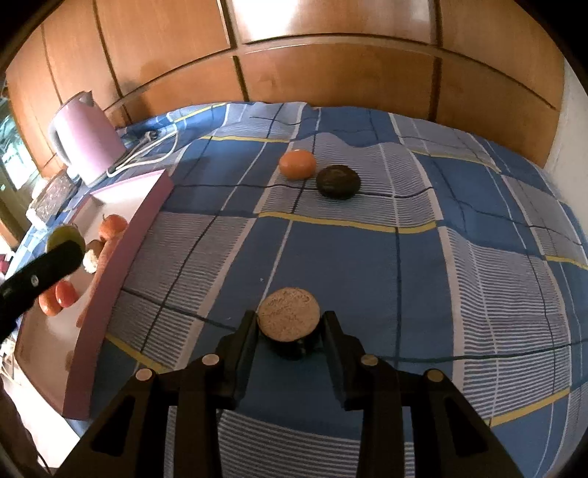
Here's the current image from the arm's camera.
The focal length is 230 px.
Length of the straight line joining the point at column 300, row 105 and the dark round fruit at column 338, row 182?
9.5 inches
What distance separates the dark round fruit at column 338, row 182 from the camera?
7.7 inches
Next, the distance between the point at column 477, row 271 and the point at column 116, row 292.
12.3 inches
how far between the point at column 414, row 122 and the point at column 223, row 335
16.6 inches
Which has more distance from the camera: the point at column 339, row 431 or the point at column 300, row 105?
the point at column 300, row 105
